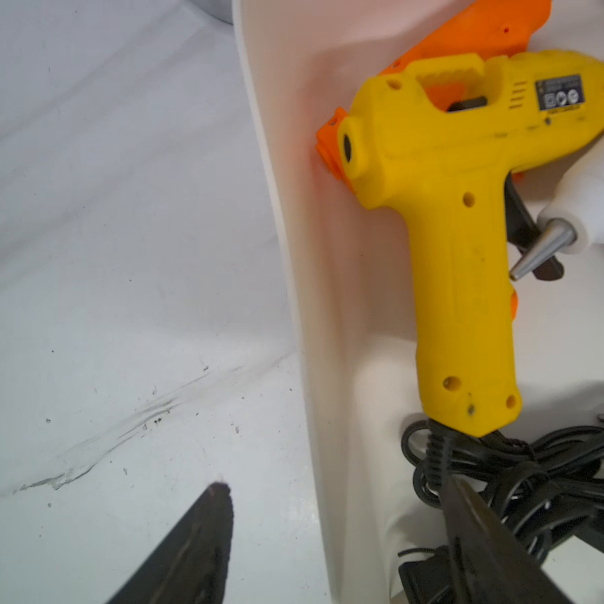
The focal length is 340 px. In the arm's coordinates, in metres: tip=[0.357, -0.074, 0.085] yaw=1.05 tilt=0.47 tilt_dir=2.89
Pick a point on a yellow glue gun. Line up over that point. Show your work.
Yellow glue gun: pixel (457, 210)
Spot straight below the gripper: (344, 411)
Error right in the picture: about 0.040 m
Error up in the picture: about 0.077 m
Picture right, in the arm's axes = (cos(yaw), sin(yaw)) = (cos(1.05), sin(1.05)) = (0.498, 0.867)
Picture up, in the arm's axes = (-sin(yaw), cos(yaw)) = (-0.867, 0.498)
Move = error right * picture right + error up * picture up = 0.040 * (0.498, 0.867) + 0.077 * (-0.867, 0.498) = (-0.047, 0.073) m
Target = tip + move = (0.357, -0.074) + (-0.047, 0.073) = (0.310, -0.001) m
Length of the move = sqrt((-0.047)^2 + 0.073^2) = 0.087 m
Lined up to begin with (within 0.02 m)? 0.087 >= 0.02, so no
